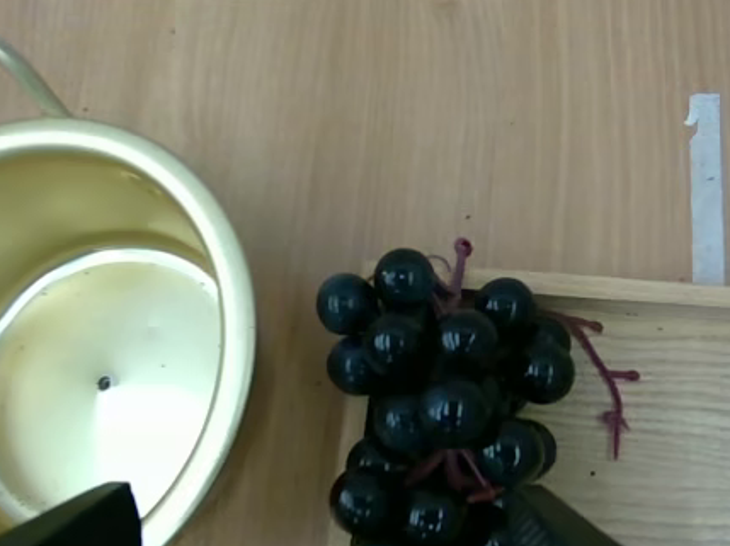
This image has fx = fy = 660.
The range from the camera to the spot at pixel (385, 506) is 7.4 in.
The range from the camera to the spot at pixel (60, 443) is 10.5 in.
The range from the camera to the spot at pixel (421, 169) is 11.2 in.
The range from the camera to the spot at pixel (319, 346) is 10.4 in.
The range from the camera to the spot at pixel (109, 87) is 12.9 in.
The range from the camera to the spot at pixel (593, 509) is 8.6 in.
